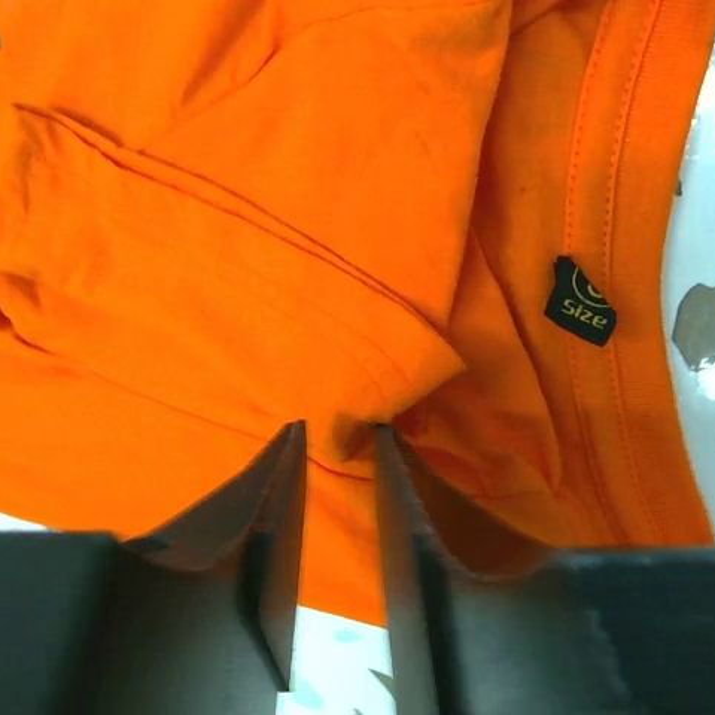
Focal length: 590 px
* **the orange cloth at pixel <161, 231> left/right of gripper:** left
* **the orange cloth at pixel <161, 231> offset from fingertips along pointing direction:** 0.07 m
